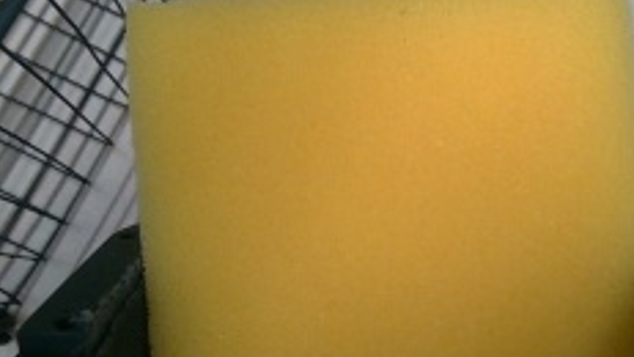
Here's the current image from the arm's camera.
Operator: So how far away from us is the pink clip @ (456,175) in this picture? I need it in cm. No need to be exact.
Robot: Not found
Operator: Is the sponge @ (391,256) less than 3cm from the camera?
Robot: No
